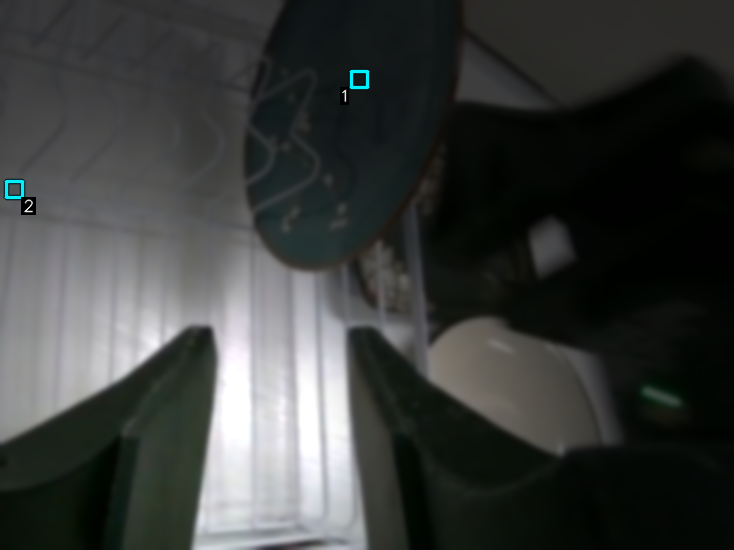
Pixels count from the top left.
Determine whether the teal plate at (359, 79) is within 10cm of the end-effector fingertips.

No.

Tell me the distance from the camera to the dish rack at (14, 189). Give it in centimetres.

39.7

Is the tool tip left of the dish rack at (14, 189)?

No.

